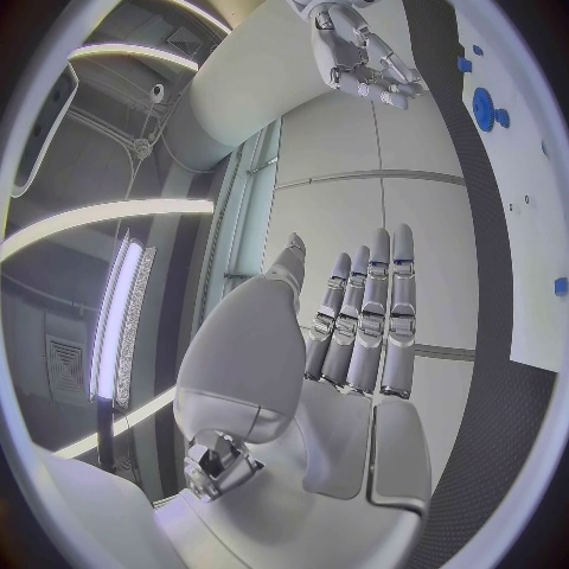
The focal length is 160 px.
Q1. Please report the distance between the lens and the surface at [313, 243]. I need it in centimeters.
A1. 106.2 cm

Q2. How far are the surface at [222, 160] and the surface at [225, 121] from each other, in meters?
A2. 0.612 m

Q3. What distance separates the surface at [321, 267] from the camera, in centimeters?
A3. 101.4 cm

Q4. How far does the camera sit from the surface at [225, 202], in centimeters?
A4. 174.5 cm

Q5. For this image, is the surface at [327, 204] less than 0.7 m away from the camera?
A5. no

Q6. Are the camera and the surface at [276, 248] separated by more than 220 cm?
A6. no

